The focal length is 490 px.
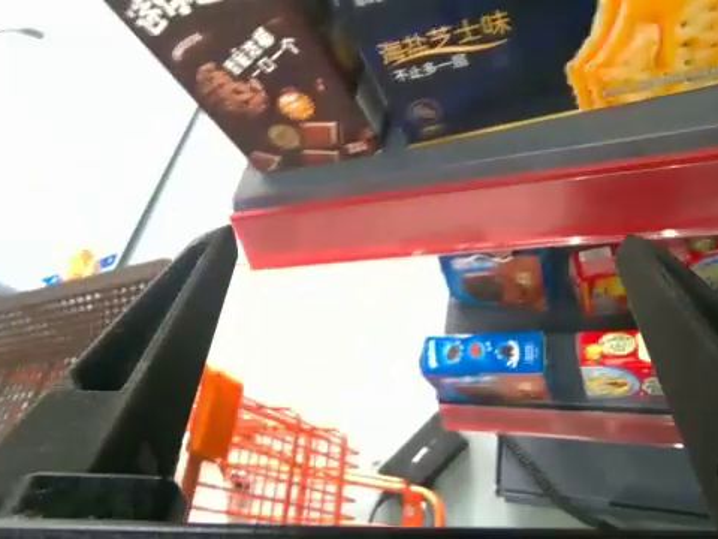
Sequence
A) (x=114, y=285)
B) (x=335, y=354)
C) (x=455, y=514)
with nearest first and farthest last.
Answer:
1. (x=114, y=285)
2. (x=455, y=514)
3. (x=335, y=354)

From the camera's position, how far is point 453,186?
227 mm

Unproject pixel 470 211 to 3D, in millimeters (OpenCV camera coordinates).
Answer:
(53, -27, 230)

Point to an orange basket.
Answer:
[283, 448]

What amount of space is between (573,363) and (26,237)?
1.55 m

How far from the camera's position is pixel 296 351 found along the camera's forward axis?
4.317ft

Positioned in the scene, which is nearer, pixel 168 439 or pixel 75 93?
pixel 168 439

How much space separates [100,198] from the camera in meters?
1.67

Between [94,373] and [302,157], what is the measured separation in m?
0.21

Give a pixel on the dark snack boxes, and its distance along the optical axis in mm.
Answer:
(509,60), 194 mm

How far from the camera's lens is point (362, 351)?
1235 millimetres

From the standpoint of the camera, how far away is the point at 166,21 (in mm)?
208

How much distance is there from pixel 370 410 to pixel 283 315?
0.40 metres

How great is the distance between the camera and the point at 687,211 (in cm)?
19.3

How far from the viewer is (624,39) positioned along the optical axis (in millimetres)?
178

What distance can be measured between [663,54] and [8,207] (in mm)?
1698

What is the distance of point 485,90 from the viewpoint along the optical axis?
0.21 meters

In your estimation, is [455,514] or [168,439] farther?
[455,514]

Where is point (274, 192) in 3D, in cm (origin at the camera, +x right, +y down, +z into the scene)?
(-4.7, -4.3, 28.3)
